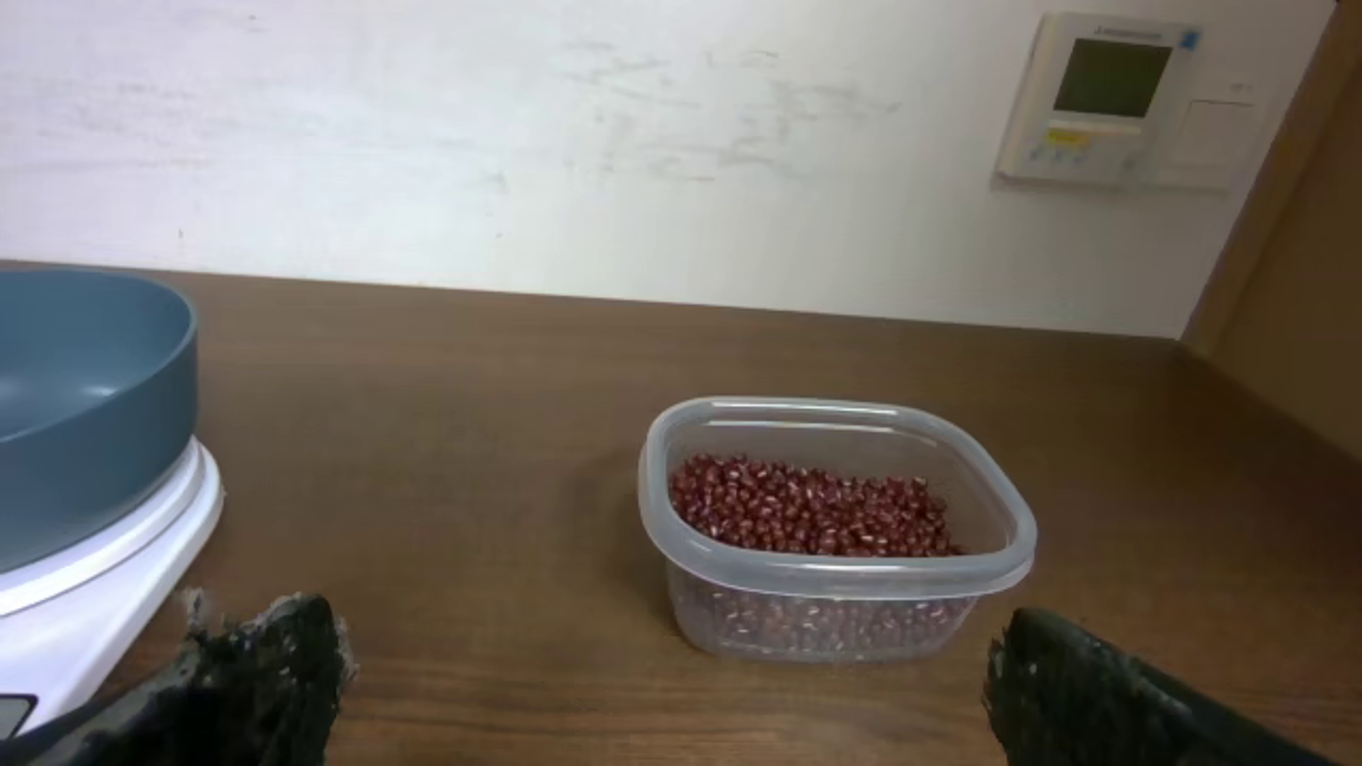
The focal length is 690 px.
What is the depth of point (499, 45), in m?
0.522
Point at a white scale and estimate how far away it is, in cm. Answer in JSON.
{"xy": [81, 598], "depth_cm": 26.3}
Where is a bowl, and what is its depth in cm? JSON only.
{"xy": [792, 607], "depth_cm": 26.5}
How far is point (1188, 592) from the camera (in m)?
0.364
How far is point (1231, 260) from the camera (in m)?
0.638
